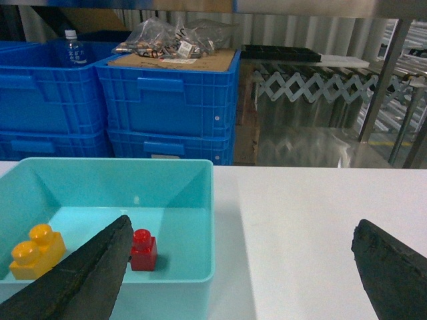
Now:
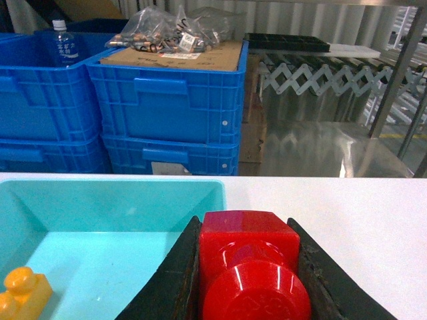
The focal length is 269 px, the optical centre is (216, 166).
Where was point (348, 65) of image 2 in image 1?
[338, 74]
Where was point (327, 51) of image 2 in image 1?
[319, 60]
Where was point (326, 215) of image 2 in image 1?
[306, 197]
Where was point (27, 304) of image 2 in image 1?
[47, 253]
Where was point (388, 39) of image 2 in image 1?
[378, 50]
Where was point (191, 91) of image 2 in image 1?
[187, 89]
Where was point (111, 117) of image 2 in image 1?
[116, 113]
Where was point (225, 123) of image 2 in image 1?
[217, 118]
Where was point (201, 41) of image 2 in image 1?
[198, 48]
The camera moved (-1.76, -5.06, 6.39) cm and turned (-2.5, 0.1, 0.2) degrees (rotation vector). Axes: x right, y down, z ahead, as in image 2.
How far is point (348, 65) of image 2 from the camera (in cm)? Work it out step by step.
Match in image 1: (338, 74)
Lens distortion: small
With the camera's turn undone = (338, 74) rotated by (2.5, -0.1, -0.2) degrees = (339, 60)
Disparity in x = 339 - 348 = -9 px, too small to triangulate
Depth by eye: about 140.5 cm
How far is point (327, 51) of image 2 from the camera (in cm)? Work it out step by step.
Match in image 1: (319, 60)
Lens distortion: small
With the camera's turn undone = (319, 60) rotated by (2.5, -0.1, -0.2) degrees = (320, 46)
Disparity in x = 320 - 327 = -7 px, too small to triangulate
Depth by eye: about 144.0 cm
